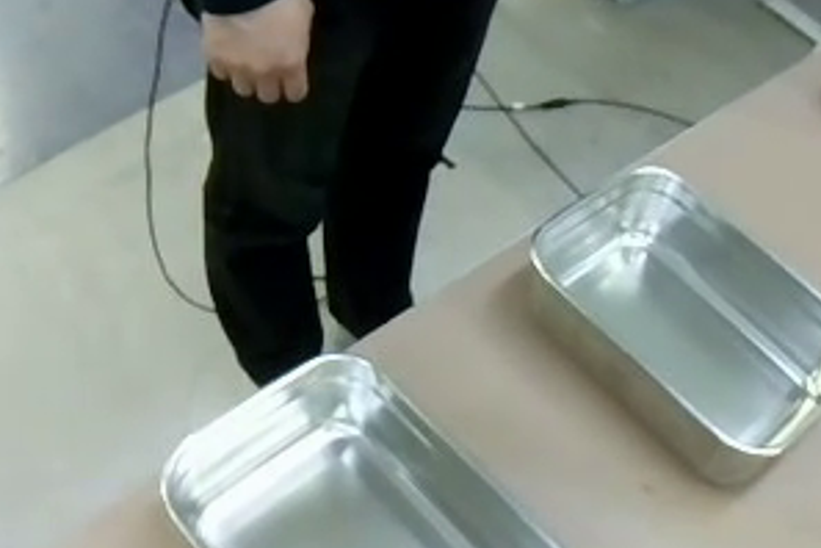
<question>How wide is the container at <725, 352> from the gripper's point of view? Tell me briefly.</question>
<answer>Somewhere near 19cm.</answer>
<question>What is the depth value of the container at <725, 352>? Tell me briefly.</question>
<answer>Estimated at 60cm.</answer>
